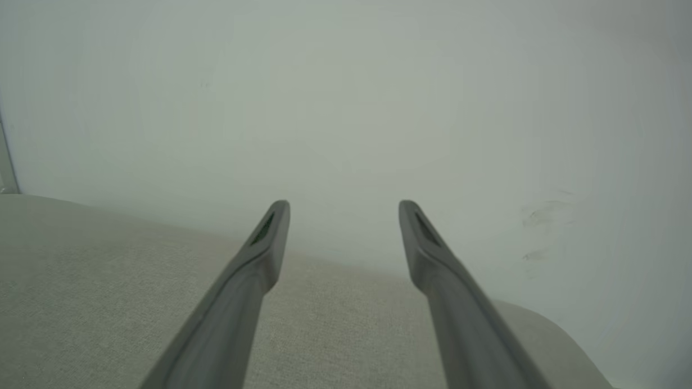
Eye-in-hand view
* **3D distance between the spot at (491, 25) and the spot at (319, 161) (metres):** 0.403
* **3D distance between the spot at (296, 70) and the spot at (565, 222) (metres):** 0.624
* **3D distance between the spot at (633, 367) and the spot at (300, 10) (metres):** 1.101
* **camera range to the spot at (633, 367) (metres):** 0.630
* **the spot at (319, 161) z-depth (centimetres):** 59.4
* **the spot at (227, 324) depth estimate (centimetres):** 6.2
